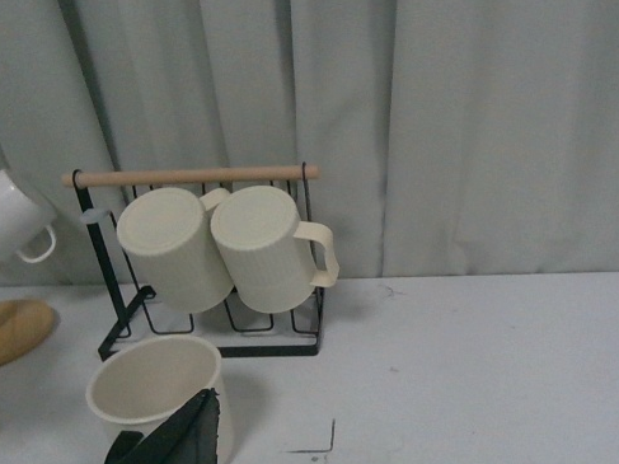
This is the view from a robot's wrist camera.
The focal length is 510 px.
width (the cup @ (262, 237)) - 0.09 meters
